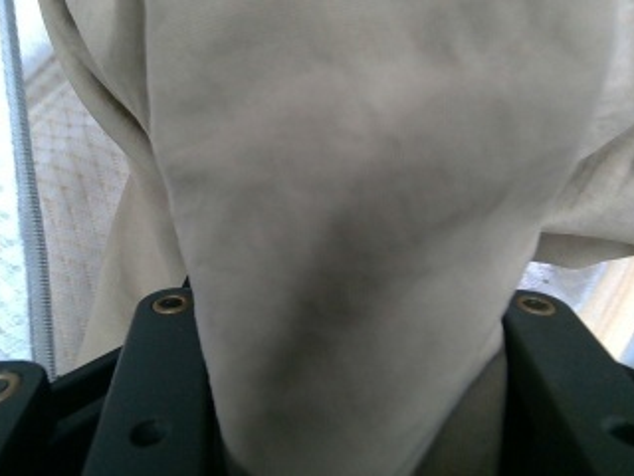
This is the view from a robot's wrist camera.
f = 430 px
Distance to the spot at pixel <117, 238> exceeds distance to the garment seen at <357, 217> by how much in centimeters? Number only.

6.6

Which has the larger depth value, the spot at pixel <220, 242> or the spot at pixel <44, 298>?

spot at pixel <44, 298>

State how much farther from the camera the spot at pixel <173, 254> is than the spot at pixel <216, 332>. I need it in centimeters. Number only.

5.0

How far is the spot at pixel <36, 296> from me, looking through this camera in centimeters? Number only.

13.4

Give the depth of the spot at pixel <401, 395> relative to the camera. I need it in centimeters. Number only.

6.2

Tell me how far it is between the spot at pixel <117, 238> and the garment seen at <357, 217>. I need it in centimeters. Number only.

9.2

